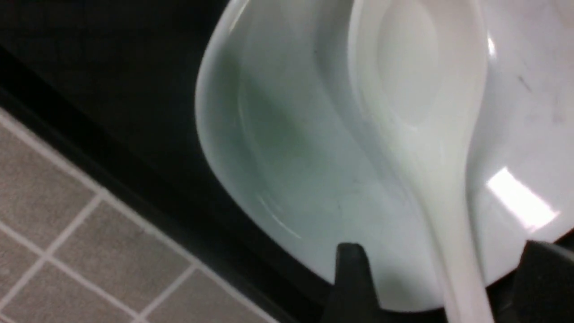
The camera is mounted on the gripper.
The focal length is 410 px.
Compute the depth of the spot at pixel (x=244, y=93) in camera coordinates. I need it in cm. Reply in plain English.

It's roughly 13.8 centimeters from the lens.

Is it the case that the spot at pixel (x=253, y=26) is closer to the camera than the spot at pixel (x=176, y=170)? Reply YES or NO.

YES.

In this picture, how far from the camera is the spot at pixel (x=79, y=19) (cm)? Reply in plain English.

Roughly 13.5 centimeters from the viewpoint.

